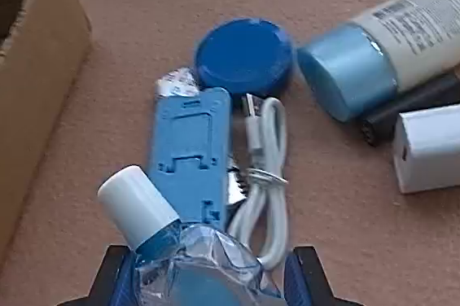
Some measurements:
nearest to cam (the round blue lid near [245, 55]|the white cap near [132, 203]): The white cap.
